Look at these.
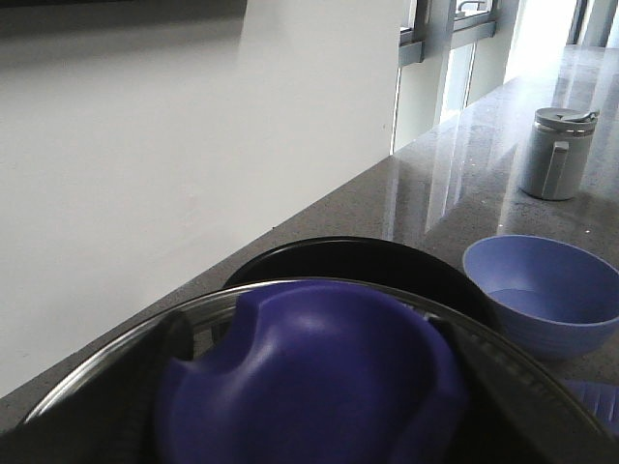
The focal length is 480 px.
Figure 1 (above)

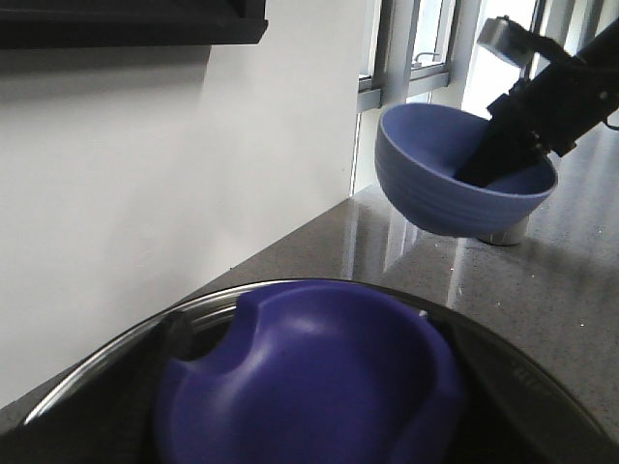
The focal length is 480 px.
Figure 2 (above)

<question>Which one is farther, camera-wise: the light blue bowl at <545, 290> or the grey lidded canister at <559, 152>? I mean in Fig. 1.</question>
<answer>the grey lidded canister</answer>
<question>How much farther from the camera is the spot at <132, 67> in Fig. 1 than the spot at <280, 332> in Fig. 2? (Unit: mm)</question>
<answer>305 mm</answer>
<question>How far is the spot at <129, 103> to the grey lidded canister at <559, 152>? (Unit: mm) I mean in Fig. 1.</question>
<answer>~586 mm</answer>
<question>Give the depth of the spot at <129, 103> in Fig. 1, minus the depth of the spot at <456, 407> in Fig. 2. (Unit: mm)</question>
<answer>322 mm</answer>
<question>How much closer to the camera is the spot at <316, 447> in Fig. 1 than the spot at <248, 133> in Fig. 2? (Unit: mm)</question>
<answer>516 mm</answer>
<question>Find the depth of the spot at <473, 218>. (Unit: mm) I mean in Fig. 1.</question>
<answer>~689 mm</answer>
